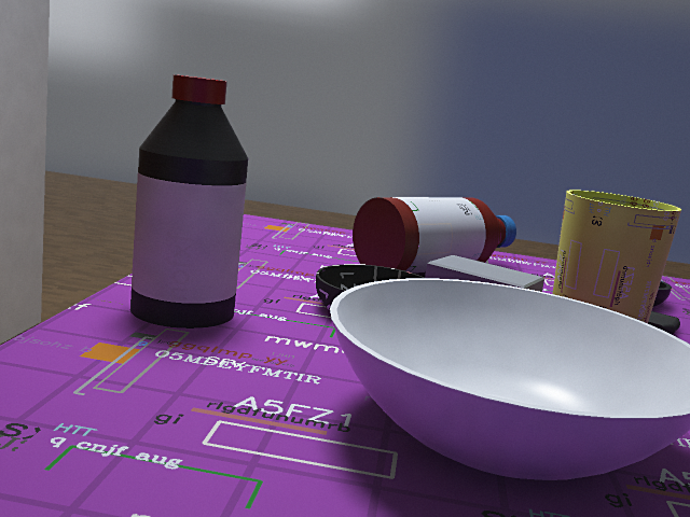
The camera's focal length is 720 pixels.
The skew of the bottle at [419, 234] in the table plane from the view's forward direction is 49°.
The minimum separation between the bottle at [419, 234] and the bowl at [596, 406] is 160 mm.
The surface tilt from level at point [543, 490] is 0°.
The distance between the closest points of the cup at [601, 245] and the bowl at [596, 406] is 80 mm.
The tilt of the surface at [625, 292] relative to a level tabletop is 87°.
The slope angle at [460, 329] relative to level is 52°.
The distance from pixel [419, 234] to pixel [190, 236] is 218 mm.
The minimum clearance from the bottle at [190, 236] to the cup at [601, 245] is 208 mm.
